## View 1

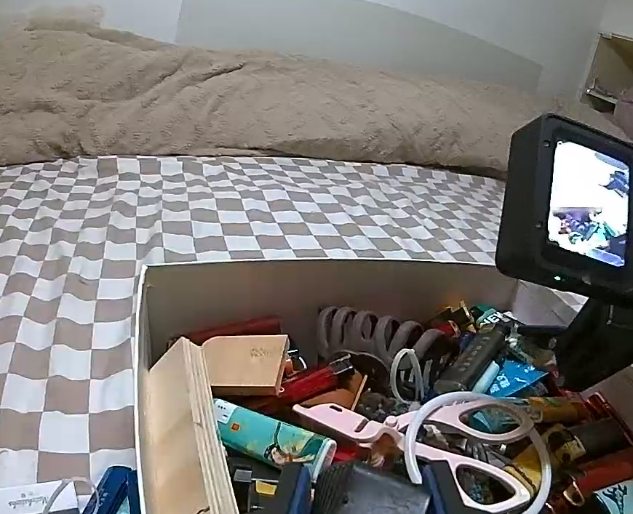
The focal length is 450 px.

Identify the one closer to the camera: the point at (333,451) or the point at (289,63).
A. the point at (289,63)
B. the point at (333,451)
B. the point at (333,451)
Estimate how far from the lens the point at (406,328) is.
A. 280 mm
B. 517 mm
A. 280 mm
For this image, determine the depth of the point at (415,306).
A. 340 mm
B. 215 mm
A. 340 mm
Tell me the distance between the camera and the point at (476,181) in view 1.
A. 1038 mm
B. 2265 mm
A. 1038 mm
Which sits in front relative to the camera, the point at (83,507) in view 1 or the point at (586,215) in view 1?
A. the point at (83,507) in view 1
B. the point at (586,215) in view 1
B. the point at (586,215) in view 1
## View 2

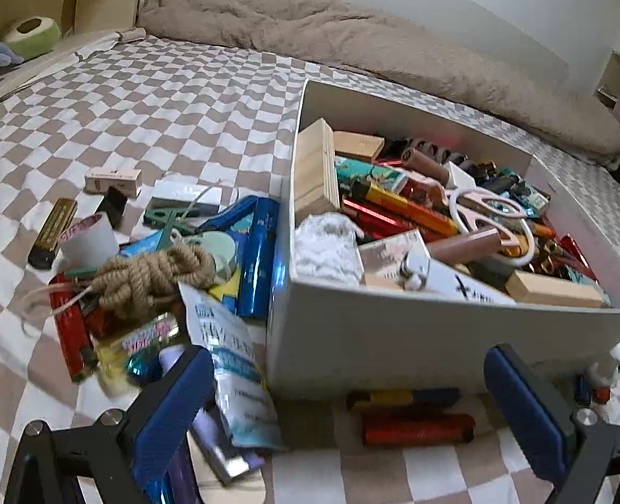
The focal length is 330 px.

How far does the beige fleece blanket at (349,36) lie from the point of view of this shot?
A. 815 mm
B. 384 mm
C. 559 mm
A. 815 mm
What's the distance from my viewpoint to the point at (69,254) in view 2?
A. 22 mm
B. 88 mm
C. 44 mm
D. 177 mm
D. 177 mm
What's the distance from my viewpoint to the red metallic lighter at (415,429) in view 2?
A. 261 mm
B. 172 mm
B. 172 mm
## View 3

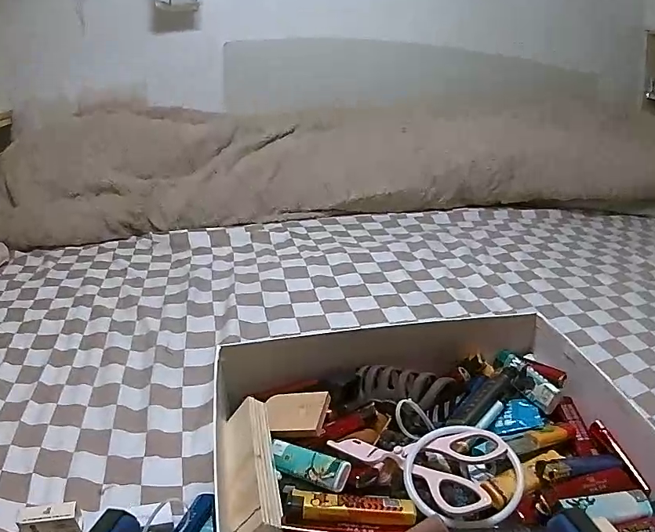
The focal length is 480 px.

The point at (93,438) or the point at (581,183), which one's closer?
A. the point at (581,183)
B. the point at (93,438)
B. the point at (93,438)
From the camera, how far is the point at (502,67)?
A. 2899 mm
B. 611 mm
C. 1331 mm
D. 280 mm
C. 1331 mm
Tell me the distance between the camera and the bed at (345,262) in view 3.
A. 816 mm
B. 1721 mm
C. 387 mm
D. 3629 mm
A. 816 mm
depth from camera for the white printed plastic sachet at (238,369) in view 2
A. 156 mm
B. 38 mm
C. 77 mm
A. 156 mm
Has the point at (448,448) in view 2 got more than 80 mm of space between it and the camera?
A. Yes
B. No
A. Yes
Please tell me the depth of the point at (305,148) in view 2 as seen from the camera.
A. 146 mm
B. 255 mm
B. 255 mm
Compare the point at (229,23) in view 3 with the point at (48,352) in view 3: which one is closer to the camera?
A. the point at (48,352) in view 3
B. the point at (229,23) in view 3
A. the point at (48,352) in view 3
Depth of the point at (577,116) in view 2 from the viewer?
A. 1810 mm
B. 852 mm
B. 852 mm
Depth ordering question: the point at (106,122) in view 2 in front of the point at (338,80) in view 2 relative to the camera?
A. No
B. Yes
B. Yes
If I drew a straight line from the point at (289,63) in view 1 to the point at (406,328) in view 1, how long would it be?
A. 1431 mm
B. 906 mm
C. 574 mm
B. 906 mm
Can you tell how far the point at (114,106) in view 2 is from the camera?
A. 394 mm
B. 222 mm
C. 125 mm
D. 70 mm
A. 394 mm
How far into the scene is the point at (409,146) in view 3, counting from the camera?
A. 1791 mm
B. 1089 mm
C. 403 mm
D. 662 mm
B. 1089 mm
